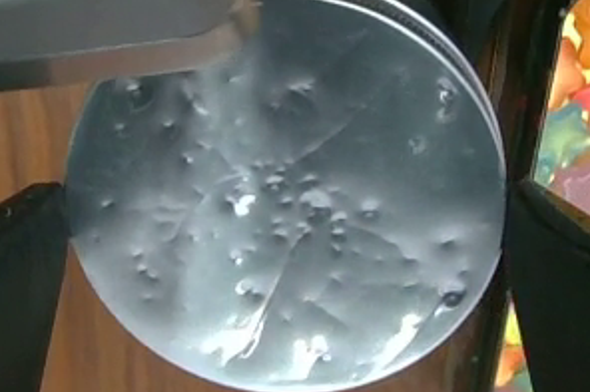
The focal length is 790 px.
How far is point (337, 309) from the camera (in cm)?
15.4
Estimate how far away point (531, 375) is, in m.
0.13
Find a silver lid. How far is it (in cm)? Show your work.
Pixel: (290, 205)
Edge pixels: (114, 315), (476, 83)
Size in pixels = √((476 - 114)² + (315 - 83)²) = 430 px
Real size ≈ 8.4 cm
Distance = focal length × real size / size in pixels = 790 × 8.4 / 430 = 15.4 cm
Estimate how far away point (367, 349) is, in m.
0.16
